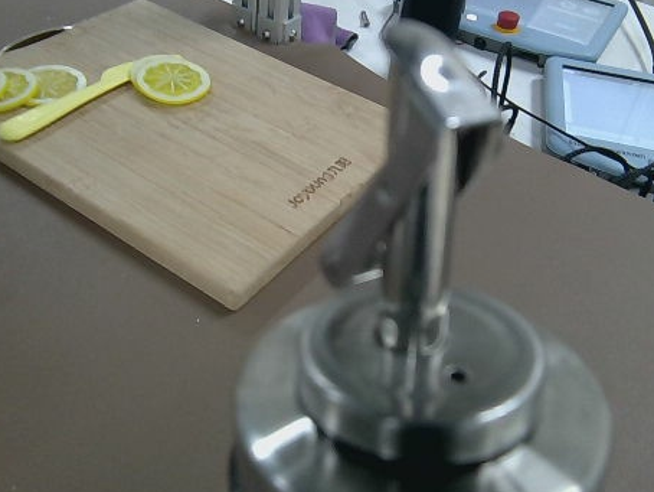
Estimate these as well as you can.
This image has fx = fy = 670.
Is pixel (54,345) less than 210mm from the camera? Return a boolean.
False
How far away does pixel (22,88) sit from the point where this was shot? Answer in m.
It's 0.511m away.
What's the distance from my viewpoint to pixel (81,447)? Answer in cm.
Roughly 33.4cm.
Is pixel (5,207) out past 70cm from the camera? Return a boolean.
False
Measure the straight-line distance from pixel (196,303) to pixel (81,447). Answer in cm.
~10.6cm
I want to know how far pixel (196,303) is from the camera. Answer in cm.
Around 40.7cm.
